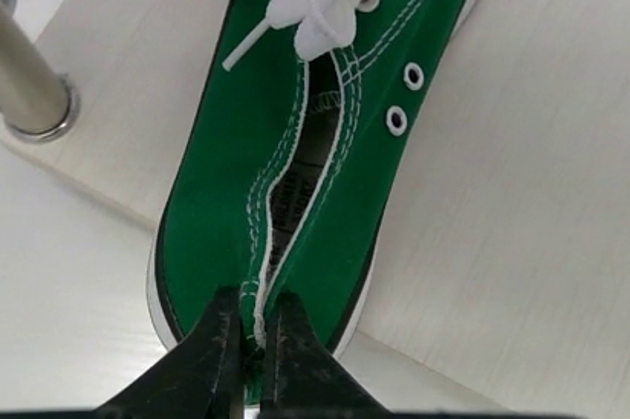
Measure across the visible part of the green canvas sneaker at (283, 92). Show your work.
Real size ≈ 6.0 cm
Edge pixels: (213, 66), (406, 139)
Size in the image = √((406 − 213)² + (139 − 66)²) = 206 px
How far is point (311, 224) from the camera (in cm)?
14.7
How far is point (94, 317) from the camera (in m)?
0.279
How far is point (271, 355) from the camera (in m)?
0.099
